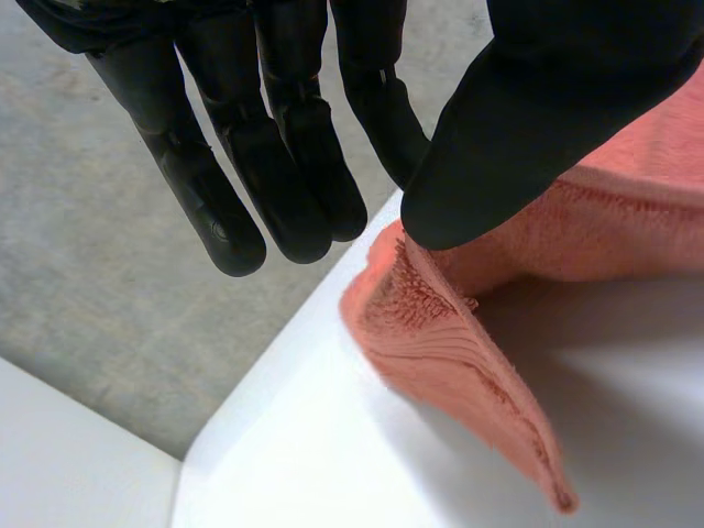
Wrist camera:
Tell me how far into the scene pixel (x=66, y=512) sits, measured from the camera. In centimetres, please.
=> 40.9 centimeters
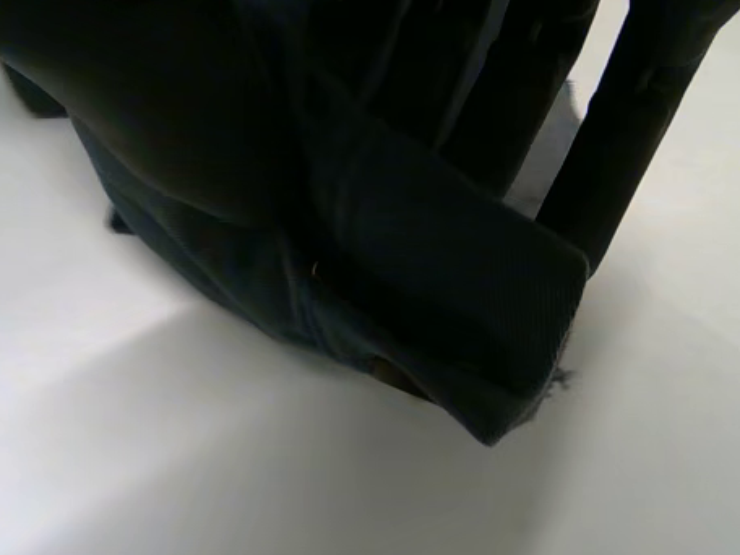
Tell me how far into the scene pixel (x=249, y=511) sits, measured from the camera. In centimetres, please.
=> 12.0 centimeters
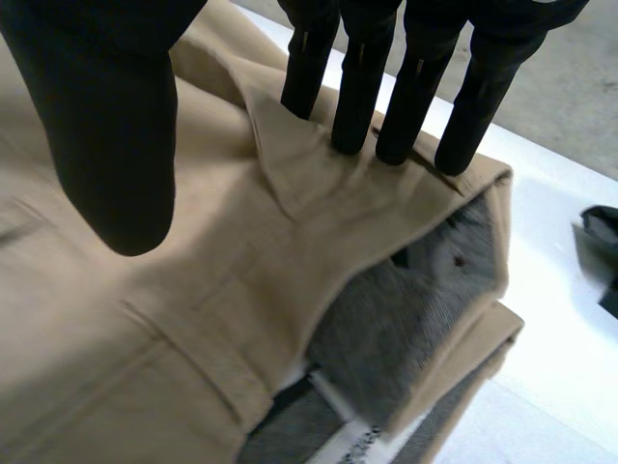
Tell me how far into the scene pixel (x=566, y=333) sits, measured from the camera. In centimetres, please.
=> 21.0 centimeters
